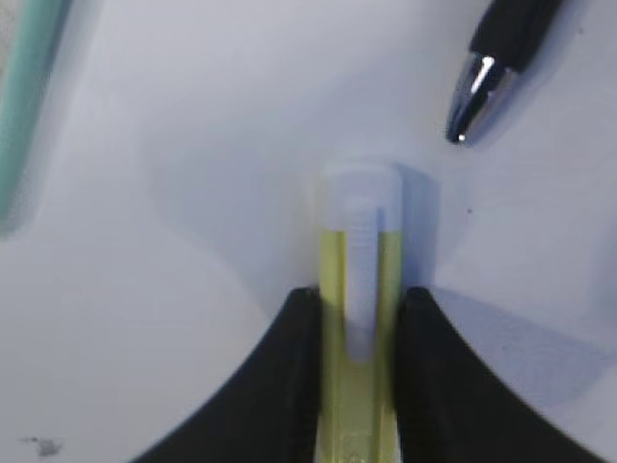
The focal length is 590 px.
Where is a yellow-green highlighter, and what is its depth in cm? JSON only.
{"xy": [360, 193], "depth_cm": 10.8}
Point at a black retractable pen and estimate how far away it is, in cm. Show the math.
Position in the image: (511, 31)
Edges: (489, 7), (543, 37)
Size in the image = sqrt((543 - 489)^2 + (37 - 7)^2) = 62 px
Real size ≈ 1.0 cm
Depth = focal length * real size / size in the image = 590 * 1.0 / 62 = 9.5 cm
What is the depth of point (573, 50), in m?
0.10
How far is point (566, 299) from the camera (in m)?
0.11
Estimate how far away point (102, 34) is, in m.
0.11
